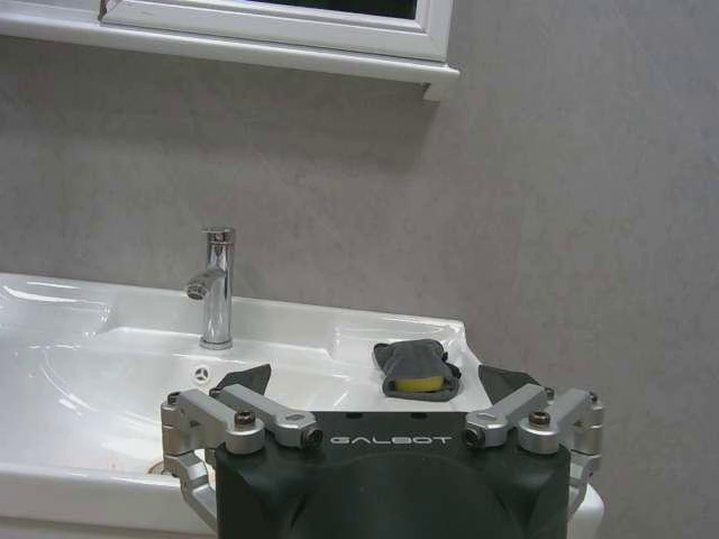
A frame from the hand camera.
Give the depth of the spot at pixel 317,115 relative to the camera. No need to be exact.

72 cm

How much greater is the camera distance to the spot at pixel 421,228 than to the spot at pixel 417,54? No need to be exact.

14 cm

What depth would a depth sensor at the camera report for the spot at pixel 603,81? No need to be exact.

72 cm

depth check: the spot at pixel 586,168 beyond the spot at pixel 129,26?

Yes

